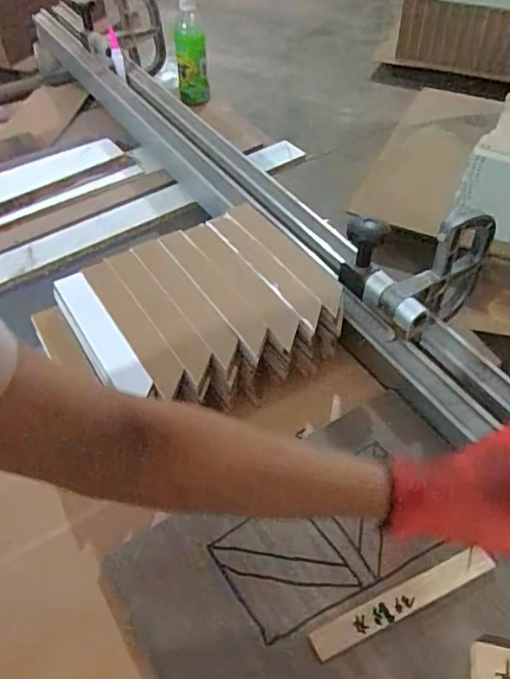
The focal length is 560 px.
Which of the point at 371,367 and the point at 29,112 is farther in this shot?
the point at 29,112

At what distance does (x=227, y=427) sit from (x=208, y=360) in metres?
0.169

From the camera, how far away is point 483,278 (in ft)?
6.659

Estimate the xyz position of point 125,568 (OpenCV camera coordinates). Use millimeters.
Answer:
(-121, 215, 527)

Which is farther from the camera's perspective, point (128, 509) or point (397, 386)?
point (397, 386)

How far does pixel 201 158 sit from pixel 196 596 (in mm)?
668

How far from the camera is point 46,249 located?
0.883m

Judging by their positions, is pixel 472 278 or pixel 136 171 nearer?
pixel 472 278

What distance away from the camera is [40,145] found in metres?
1.131

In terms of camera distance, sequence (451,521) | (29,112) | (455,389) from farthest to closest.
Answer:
1. (29,112)
2. (455,389)
3. (451,521)

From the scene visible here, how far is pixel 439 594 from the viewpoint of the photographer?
0.490 metres

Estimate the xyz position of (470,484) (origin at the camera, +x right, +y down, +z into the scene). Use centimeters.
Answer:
(16.9, 11.4, 43.9)

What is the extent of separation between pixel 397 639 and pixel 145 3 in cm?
117.1

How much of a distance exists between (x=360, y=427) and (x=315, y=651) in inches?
9.19

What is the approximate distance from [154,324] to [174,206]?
1.242 feet

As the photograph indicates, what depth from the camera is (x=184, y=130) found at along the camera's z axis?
96.9 cm

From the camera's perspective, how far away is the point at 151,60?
119.7cm

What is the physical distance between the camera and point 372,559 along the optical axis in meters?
0.515

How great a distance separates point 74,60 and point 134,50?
5.79 inches

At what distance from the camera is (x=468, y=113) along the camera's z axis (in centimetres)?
232.6

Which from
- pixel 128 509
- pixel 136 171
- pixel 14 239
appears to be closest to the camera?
pixel 128 509

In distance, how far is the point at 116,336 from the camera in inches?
24.45

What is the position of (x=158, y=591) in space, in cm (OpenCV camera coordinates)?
(-8.7, 22.9, 51.1)
